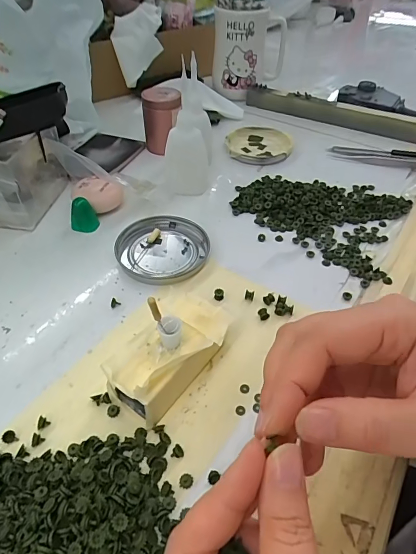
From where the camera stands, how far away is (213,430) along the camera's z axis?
231 millimetres

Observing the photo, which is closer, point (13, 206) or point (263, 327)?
point (263, 327)

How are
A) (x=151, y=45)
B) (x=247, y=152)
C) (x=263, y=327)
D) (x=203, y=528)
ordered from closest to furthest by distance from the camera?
1. (x=203, y=528)
2. (x=263, y=327)
3. (x=247, y=152)
4. (x=151, y=45)

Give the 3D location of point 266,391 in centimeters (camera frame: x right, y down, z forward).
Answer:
(2.5, 5.0, 17.2)

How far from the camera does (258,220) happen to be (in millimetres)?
372

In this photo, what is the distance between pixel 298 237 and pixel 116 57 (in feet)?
1.29

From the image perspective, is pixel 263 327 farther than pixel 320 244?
No

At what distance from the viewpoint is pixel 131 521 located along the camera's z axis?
191mm

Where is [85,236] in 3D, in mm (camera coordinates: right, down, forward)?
(-114, -37, 357)

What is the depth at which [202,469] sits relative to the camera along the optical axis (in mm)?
215

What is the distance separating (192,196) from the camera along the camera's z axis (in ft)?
1.31

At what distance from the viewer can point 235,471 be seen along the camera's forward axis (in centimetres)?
14.5

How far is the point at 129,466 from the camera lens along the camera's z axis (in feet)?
0.69

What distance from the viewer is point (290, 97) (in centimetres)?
53.1

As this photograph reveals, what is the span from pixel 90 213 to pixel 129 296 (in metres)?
0.10

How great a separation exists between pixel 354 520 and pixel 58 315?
227 millimetres

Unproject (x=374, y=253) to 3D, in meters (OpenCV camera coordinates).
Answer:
(0.146, -0.021, 0.340)

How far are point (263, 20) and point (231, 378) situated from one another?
48.9 cm

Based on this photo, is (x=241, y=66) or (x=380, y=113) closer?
(x=380, y=113)

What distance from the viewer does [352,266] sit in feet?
1.07

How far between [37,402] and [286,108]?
1.617ft

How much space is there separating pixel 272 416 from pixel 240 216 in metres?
0.25

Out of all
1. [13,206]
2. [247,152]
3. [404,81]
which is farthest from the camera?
[404,81]
